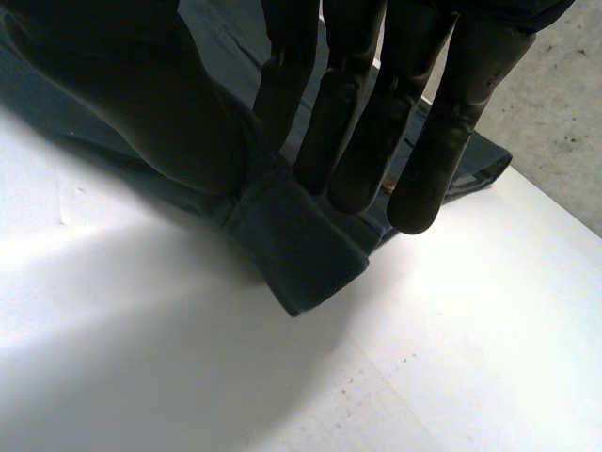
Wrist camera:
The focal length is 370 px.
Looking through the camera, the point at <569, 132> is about 21 in away.
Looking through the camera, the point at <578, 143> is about 21 in away.
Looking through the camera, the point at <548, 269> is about 16 in away.
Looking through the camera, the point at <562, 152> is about 21 in away.
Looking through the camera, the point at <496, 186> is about 20 in away.
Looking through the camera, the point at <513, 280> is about 15 in away.
